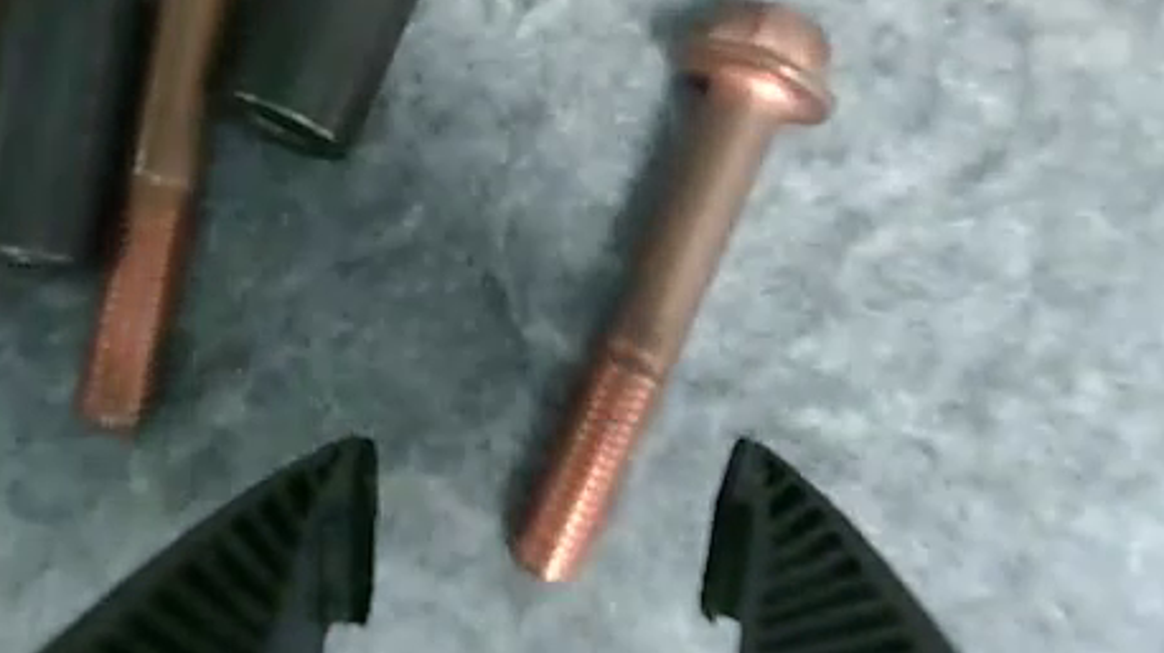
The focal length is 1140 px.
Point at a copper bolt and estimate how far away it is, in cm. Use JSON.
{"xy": [758, 59], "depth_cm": 13.5}
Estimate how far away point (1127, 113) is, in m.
0.15
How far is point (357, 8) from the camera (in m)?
0.13
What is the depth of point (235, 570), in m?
0.10
